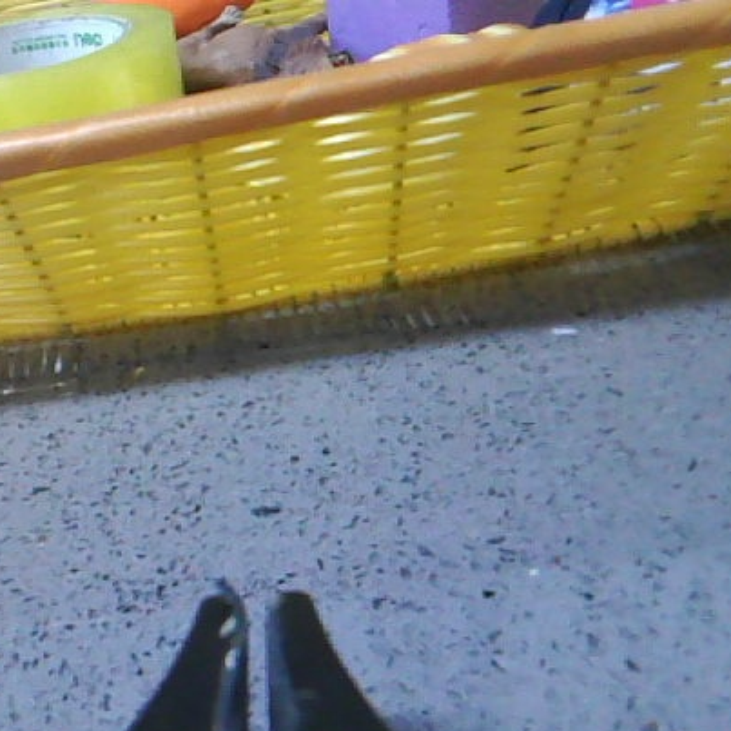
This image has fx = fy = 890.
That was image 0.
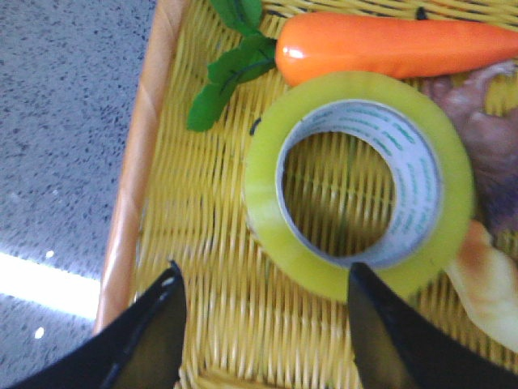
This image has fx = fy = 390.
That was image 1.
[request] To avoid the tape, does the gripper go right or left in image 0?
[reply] Right
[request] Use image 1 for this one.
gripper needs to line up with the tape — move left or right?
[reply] Right
